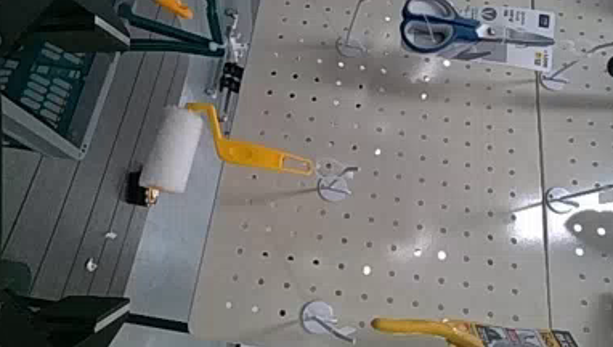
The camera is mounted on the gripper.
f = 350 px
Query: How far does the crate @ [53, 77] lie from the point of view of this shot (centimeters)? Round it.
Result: 34 cm
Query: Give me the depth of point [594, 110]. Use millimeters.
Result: 476 mm
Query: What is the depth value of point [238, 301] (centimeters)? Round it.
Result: 37 cm
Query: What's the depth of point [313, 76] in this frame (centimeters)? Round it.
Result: 46 cm
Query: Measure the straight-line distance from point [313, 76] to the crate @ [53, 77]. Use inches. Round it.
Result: 11 in
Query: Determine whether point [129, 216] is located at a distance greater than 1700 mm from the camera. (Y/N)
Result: N
